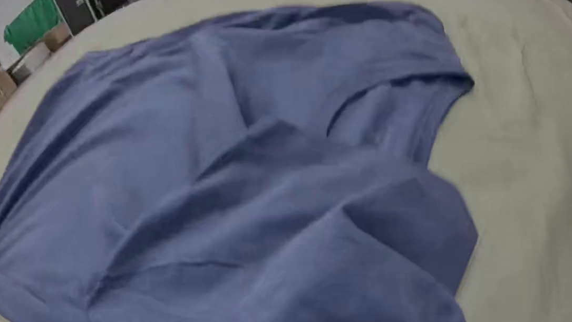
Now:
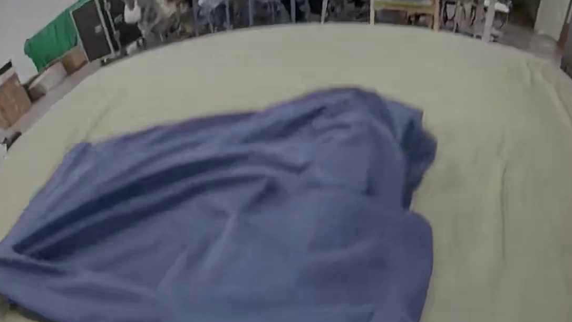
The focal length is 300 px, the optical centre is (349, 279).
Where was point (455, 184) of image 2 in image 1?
[478, 55]
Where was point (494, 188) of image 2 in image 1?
[516, 62]
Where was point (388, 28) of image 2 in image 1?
out of view
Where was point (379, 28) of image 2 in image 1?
out of view
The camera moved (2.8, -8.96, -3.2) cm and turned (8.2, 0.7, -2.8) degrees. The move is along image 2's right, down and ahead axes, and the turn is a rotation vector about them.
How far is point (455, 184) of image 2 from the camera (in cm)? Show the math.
In image 1: (478, 55)
Lens distortion: too large to triangulate
Depth ≈ 30.7 cm
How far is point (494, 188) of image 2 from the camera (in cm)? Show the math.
In image 1: (516, 62)
Lens distortion: too large to triangulate
Depth ≈ 30.6 cm
